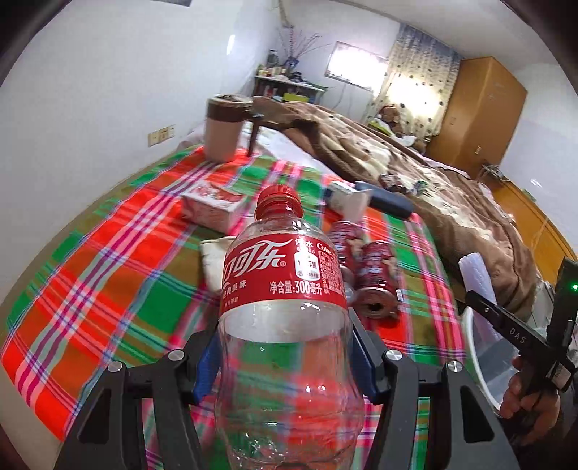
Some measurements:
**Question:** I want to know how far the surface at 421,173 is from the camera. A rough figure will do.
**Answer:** 111 cm

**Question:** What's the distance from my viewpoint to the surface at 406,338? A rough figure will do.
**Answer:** 22 cm

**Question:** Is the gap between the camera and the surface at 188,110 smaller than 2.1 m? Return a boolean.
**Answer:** true

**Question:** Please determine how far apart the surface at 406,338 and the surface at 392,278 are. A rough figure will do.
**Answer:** 8 cm

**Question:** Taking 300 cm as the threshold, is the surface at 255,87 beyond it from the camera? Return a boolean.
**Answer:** false

